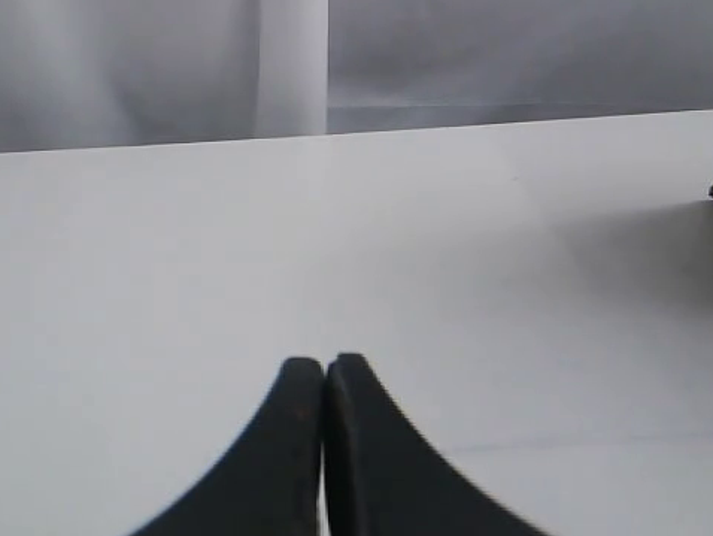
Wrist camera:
The range from the camera to the point at [278, 442] is 8.8cm.
Of the point at [5, 359] and the point at [636, 156], the camera is closer to the point at [5, 359].
The estimated depth of the point at [455, 368] from the camera is 40.1cm.
From the viewpoint of this photo, the point at [495, 284] is 46.3cm away.
